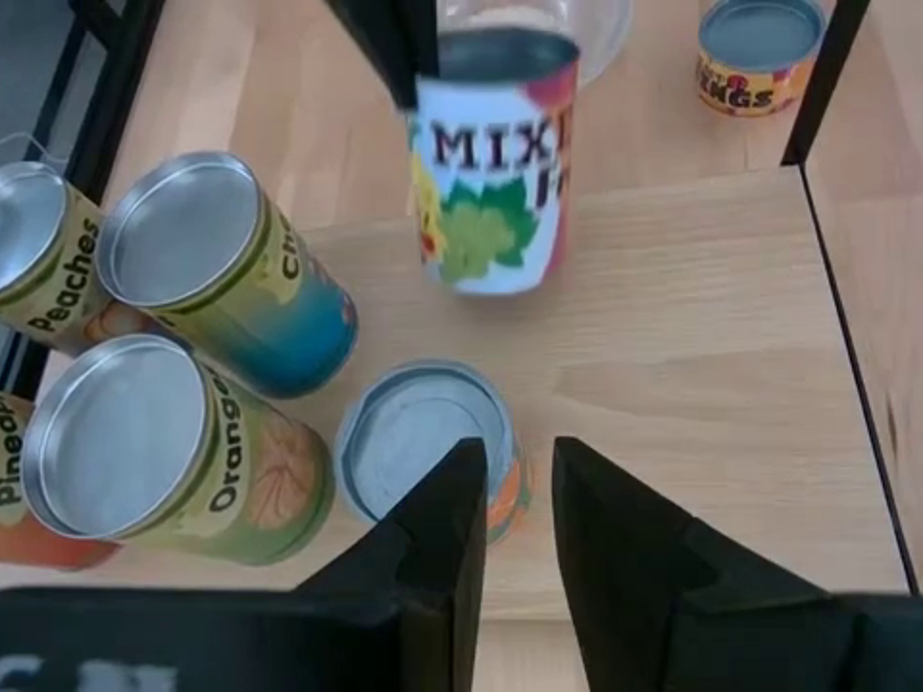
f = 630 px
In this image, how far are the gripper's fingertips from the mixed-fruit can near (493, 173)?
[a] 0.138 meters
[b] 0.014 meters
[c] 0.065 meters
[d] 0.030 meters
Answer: [a] 0.138 meters
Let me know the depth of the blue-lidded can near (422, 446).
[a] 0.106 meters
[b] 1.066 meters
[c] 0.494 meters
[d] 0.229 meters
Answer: [d] 0.229 meters
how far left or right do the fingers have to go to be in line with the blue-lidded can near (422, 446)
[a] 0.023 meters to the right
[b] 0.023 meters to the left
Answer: [b] 0.023 meters to the left
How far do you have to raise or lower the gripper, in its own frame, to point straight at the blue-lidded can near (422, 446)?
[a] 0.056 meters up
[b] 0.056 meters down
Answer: [b] 0.056 meters down
